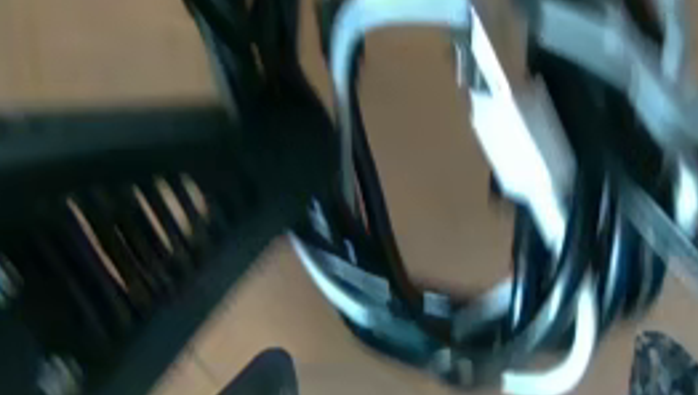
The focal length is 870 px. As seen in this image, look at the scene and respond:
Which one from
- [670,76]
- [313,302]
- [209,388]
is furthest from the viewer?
[209,388]

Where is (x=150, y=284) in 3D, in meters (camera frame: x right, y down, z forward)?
(-0.036, 0.015, 0.165)

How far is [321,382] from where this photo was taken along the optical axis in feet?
1.627

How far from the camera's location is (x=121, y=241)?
0.533 feet

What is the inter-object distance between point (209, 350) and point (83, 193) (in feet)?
1.622

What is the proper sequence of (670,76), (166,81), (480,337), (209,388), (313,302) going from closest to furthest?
(670,76) → (480,337) → (313,302) → (166,81) → (209,388)

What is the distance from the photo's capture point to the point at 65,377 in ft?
0.527

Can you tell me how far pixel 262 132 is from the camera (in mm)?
168

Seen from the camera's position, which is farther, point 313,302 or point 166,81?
point 166,81

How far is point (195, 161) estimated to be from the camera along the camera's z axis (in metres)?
0.164

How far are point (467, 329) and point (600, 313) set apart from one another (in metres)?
0.027

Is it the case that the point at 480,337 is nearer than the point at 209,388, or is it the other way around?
the point at 480,337

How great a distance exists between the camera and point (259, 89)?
168 millimetres

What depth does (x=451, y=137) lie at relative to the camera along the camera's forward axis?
34.8 centimetres

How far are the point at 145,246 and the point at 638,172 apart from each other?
89mm

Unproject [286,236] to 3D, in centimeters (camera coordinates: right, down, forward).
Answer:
(-1.2, 0.7, 17.2)

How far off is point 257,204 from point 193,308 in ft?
0.074

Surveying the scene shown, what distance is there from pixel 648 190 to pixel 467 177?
0.207 metres

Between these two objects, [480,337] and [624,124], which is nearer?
[624,124]

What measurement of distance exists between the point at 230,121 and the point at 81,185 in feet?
0.094

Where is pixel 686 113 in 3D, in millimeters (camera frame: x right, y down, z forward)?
(51, -13, 126)

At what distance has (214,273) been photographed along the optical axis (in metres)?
0.169

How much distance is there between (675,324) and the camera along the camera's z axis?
0.268m
